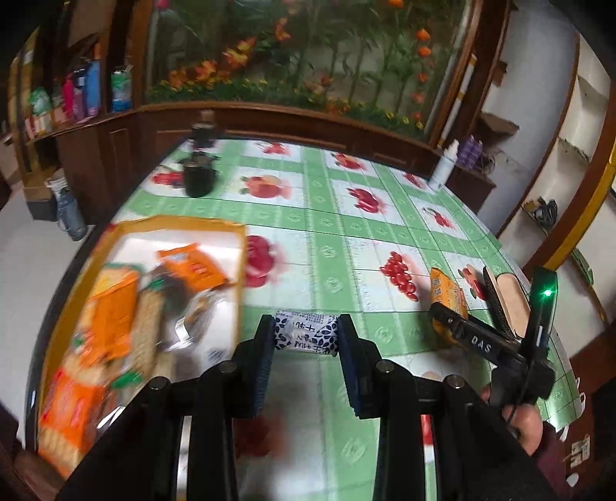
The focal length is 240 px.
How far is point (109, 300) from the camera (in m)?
0.154
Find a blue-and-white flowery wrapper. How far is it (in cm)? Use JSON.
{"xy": [313, 333], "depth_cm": 11.5}
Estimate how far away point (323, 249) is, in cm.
33.5
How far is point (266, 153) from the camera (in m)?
0.527
